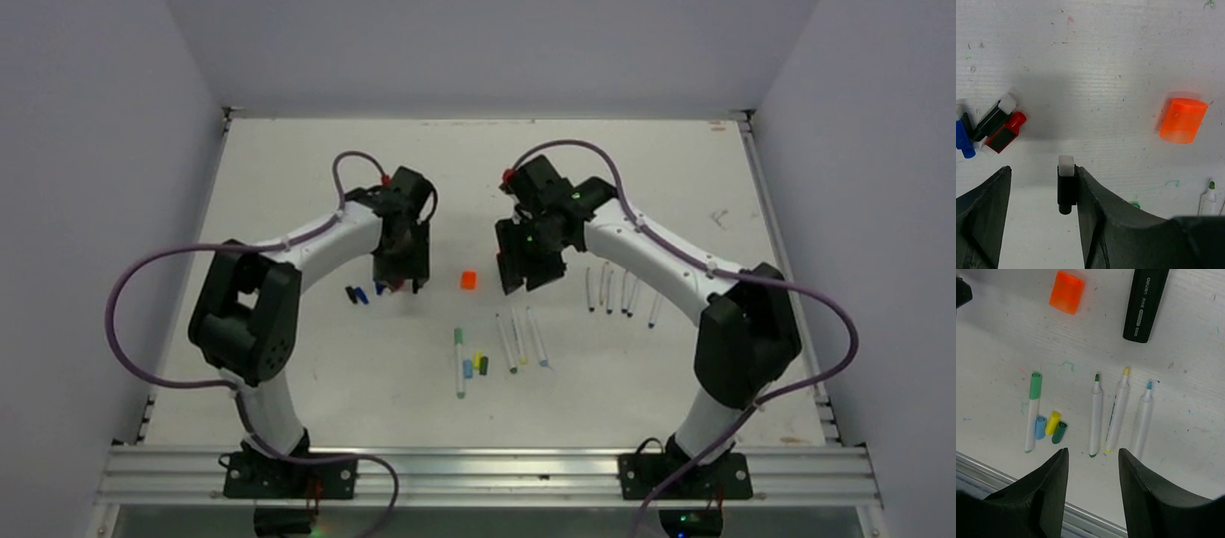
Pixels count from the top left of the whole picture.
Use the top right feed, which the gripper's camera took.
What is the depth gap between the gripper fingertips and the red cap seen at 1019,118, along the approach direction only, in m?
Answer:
0.031
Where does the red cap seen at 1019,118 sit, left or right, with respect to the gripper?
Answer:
left
